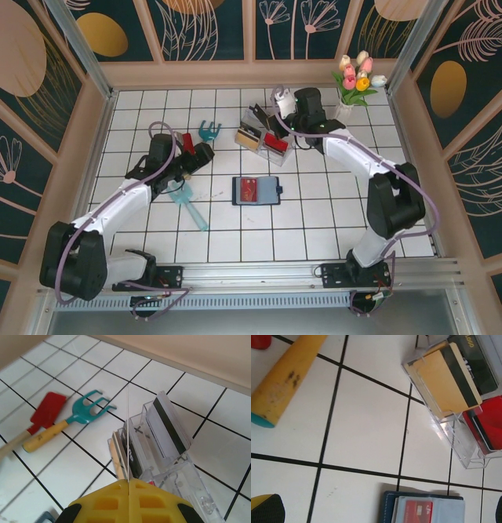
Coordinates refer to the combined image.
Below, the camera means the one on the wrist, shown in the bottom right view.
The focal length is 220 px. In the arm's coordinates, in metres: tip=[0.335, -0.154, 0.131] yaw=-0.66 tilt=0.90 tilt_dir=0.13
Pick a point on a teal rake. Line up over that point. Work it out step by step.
Teal rake: pixel (293, 362)
Going straight down, the gripper lands at: (293, 479)
Error right in the image: about -0.013 m
Error up in the image: about 0.091 m
Image right, in the arm's axes = (cos(yaw), sin(yaw)) = (cos(-0.66), sin(-0.66)) = (0.790, -0.613)
Image up, in the arm's axes = (-sin(yaw), cos(yaw)) = (0.613, 0.790)
Move = error right * image right + error up * image up = -0.013 * (0.790, -0.613) + 0.091 * (0.613, 0.790) = (0.046, 0.080) m
Target = tip + move = (0.335, -0.154) + (0.046, 0.080) = (0.381, -0.074) m
Length of the move = sqrt(0.046^2 + 0.080^2) = 0.092 m
Lined up to begin with (within 0.02 m)? 0.092 >= 0.02, so no
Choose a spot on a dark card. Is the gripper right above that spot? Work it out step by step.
Dark card: pixel (472, 354)
Going straight down, the gripper lands at: (293, 479)
Error right in the image: about 0.170 m
Error up in the image: about 0.136 m
Image right, in the arm's axes = (cos(yaw), sin(yaw)) = (cos(-0.66), sin(-0.66)) = (0.790, -0.613)
Image up, in the arm's axes = (-sin(yaw), cos(yaw)) = (0.613, 0.790)
Move = error right * image right + error up * image up = 0.170 * (0.790, -0.613) + 0.136 * (0.613, 0.790) = (0.218, 0.003) m
Target = tip + move = (0.335, -0.154) + (0.218, 0.003) = (0.553, -0.151) m
Length of the move = sqrt(0.218^2 + 0.003^2) = 0.218 m
Lined up (within 0.02 m)? 0.218 >= 0.02, so no
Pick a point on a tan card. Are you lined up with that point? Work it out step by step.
Tan card: pixel (447, 378)
Going straight down, the gripper lands at: (293, 479)
Error right in the image: about 0.156 m
Error up in the image: about 0.110 m
Image right, in the arm's axes = (cos(yaw), sin(yaw)) = (cos(-0.66), sin(-0.66)) = (0.790, -0.613)
Image up, in the arm's axes = (-sin(yaw), cos(yaw)) = (0.613, 0.790)
Move = error right * image right + error up * image up = 0.156 * (0.790, -0.613) + 0.110 * (0.613, 0.790) = (0.191, -0.009) m
Target = tip + move = (0.335, -0.154) + (0.191, -0.009) = (0.526, -0.163) m
Length of the move = sqrt(0.191^2 + (-0.009)^2) = 0.191 m
Lined up (within 0.02 m)? 0.191 >= 0.02, so no
